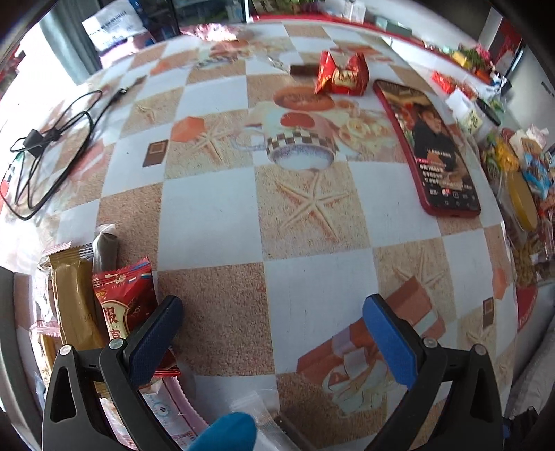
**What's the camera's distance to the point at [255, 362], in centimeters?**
9.9 centimeters.

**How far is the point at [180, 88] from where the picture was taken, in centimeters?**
16.6 centimeters.

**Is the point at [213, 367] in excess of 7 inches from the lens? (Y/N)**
N.

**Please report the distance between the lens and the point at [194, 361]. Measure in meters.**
0.098 meters.

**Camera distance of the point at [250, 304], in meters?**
0.108 meters.

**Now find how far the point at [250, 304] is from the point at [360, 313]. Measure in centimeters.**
6.1 centimeters.

